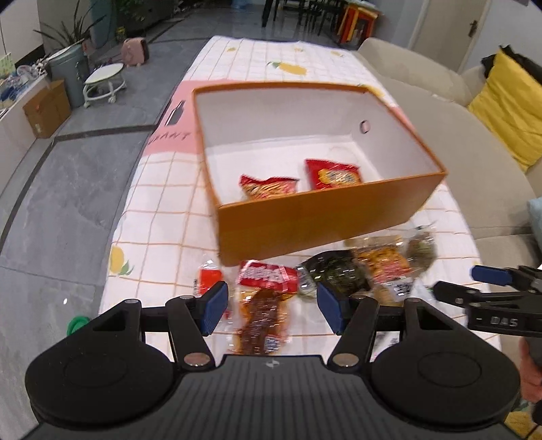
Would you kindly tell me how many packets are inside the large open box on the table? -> There are two packets inside the box.
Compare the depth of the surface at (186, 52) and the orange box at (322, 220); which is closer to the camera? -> The orange box at (322, 220)
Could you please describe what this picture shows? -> Black gripper parts are in front of a table with a patterned cloth, where an open orange-brown box with a white interior stands among several snack packets, with a beige sofa to the right and a grey tiled floor to the left.
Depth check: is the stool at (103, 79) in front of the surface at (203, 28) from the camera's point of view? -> Yep
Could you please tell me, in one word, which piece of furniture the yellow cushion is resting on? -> Sofa
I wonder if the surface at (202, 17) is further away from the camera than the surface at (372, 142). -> Yep
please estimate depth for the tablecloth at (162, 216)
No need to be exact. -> Approximately 31 cm
